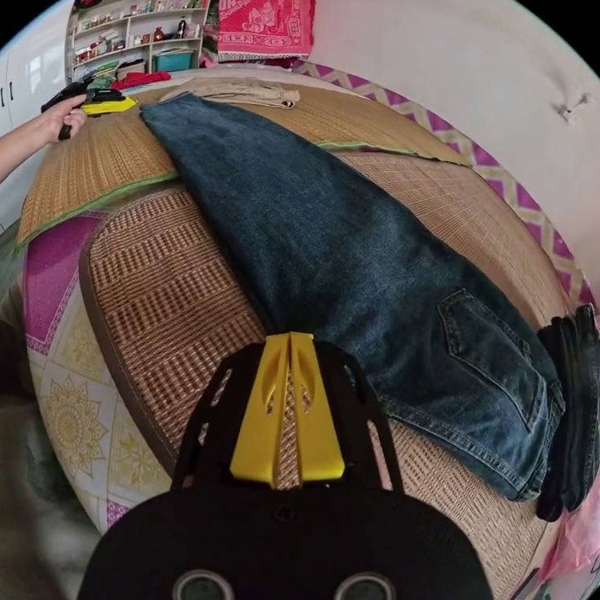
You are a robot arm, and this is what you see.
How much distance separates the camera from the point at (x=393, y=326)? -> approximately 29.0 centimeters
Give me the depth of the point at (x=133, y=232). -> approximately 29.1 centimeters
How much deeper does the point at (x=156, y=200) sit in the image than the point at (x=134, y=418)? -> approximately 16.2 centimeters
distance camera the point at (x=441, y=499) -> approximately 20.2 centimeters
How far off is the point at (x=392, y=403) from whoever took this picture? -> approximately 22.6 centimeters
distance the point at (x=134, y=418) and the point at (x=441, y=499) -> approximately 41.2 centimeters
How far is the point at (x=455, y=407) from me, looking through this camera? -> approximately 22.1 centimeters
